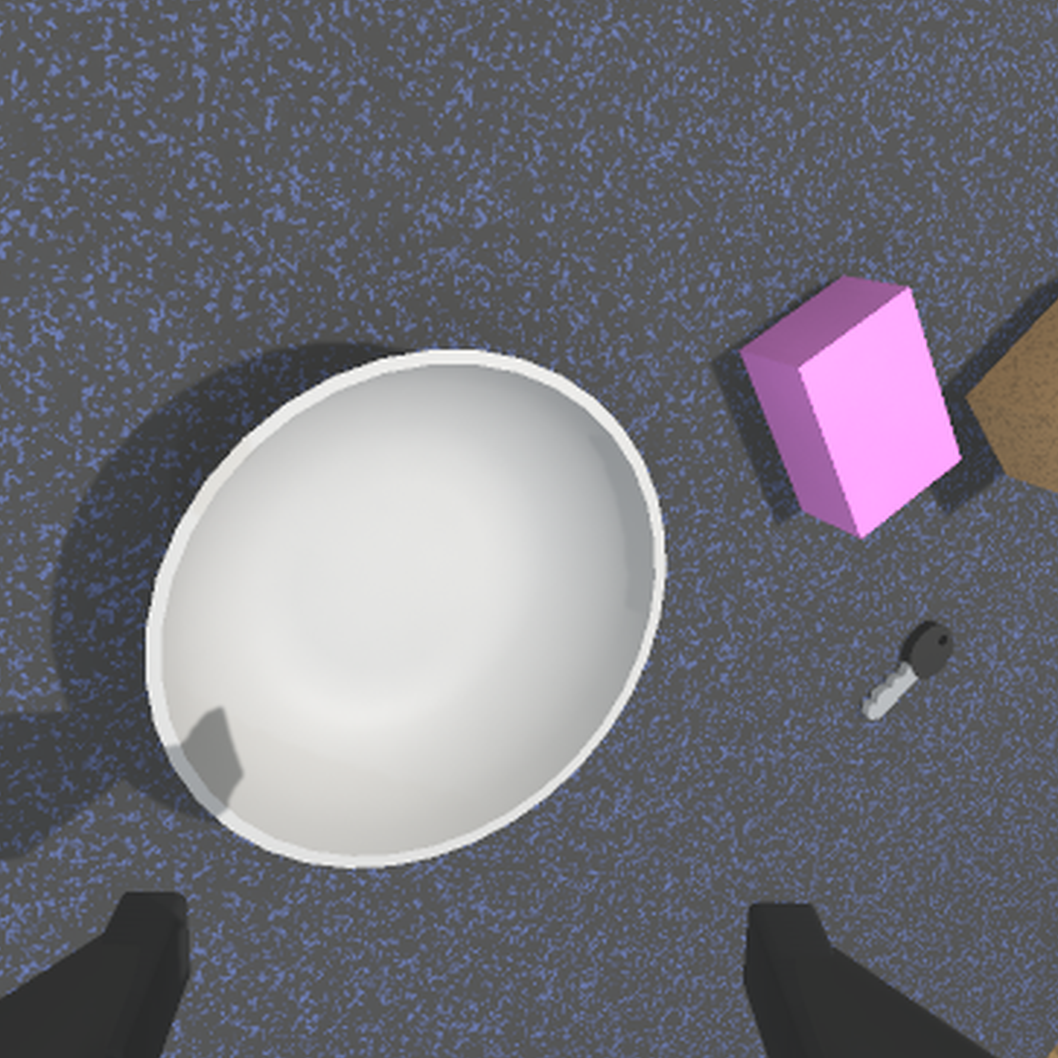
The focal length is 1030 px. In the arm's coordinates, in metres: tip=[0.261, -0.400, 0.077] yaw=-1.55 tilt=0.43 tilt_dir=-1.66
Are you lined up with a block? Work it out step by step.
Block: at (852, 403)
Spot straight below the gripper: (285, 623)
Error right in the image ≈ 0.147 m
Error up in the image ≈ 0.043 m
Image right, in the arm's axes = (cos(yaw), sin(yaw)) = (cos(-1.55), sin(-1.55)) = (0.021, -1.000)
Image up, in the arm's axes = (-sin(yaw), cos(yaw)) = (1.000, 0.021)
Move = error right × image right + error up × image up = 0.147 × (0.021, -1.000) + 0.043 × (1.000, 0.021) = (0.046, -0.146) m
New position = tip + move = (0.261, -0.400) + (0.046, -0.146) = (0.307, -0.546) m
Length of the move = √(0.046² + (-0.146)²) = 0.153 m
Lined up (within 0.02 m)? 0.153 ≥ 0.02, so no
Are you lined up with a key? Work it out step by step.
Key: at (916, 663)
Spot straight below the gripper: (285, 623)
Error right in the image ≈ 0.207 m
Error up in the image ≈ -0.055 m
Image right, in the arm's axes = (cos(yaw), sin(yaw)) = (cos(-1.55), sin(-1.55)) = (0.021, -1.000)
Image up, in the arm's axes = (-sin(yaw), cos(yaw)) = (1.000, 0.021)
Move = error right × image right + error up × image up = 0.207 × (0.021, -1.000) + (-0.055) × (1.000, 0.021) = (-0.051, -0.208) m
New position = tip + move = (0.261, -0.400) + (-0.051, -0.208) = (0.210, -0.608) m
Length of the move = √((-0.051)² + (-0.208)²) = 0.214 m
Lined up (within 0.02 m)? 0.214 ≥ 0.02, so no
